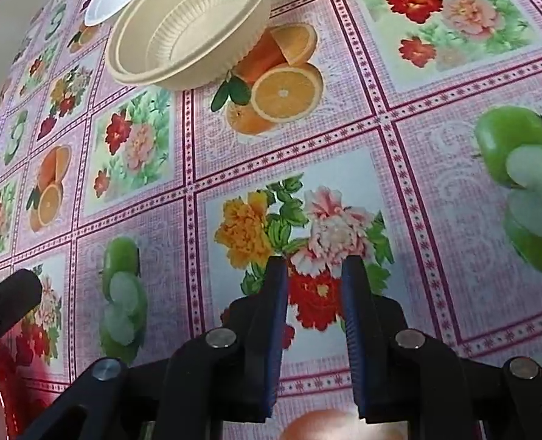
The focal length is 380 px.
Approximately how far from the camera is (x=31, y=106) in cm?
41.5

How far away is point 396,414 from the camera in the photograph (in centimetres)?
6.8

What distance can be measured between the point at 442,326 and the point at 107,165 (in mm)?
260

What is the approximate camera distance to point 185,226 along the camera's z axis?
221 millimetres

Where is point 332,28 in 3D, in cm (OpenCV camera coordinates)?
(3.8, -12.3, 21.8)

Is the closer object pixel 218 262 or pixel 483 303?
pixel 483 303

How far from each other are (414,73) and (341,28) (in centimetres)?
6.3

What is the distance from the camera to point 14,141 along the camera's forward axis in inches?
15.95

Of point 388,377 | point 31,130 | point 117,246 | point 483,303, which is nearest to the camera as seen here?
point 388,377

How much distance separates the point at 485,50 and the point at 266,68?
0.453 feet

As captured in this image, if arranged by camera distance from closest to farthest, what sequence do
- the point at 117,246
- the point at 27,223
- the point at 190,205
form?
the point at 190,205
the point at 117,246
the point at 27,223

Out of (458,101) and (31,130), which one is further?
(31,130)

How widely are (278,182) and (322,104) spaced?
2.03 inches

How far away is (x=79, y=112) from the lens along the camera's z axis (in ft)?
1.083

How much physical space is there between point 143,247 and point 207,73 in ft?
0.389

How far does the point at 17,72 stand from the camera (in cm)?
49.1

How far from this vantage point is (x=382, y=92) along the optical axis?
0.616 feet

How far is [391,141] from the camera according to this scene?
7.02 inches

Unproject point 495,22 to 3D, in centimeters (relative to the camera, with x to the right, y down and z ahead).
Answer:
(12.9, -11.2, 16.6)

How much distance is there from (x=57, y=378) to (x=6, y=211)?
221 millimetres

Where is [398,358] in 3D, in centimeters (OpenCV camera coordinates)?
(2.7, 3.1, 7.6)

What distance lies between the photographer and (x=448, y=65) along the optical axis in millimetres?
174

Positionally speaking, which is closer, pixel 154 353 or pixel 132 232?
pixel 154 353
